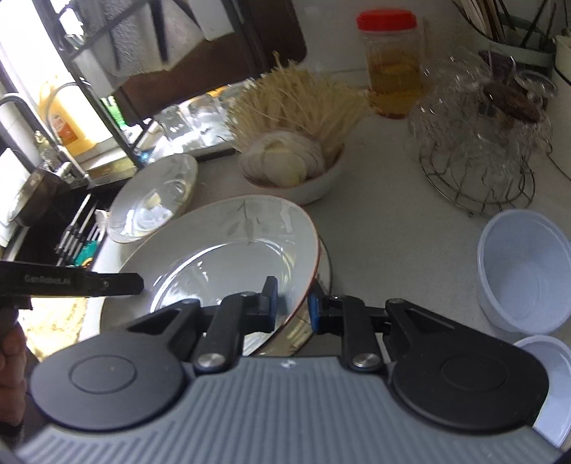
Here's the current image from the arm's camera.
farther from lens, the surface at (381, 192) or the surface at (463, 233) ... The surface at (381, 192).
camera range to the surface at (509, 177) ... 18.5 cm.
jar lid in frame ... Yes.
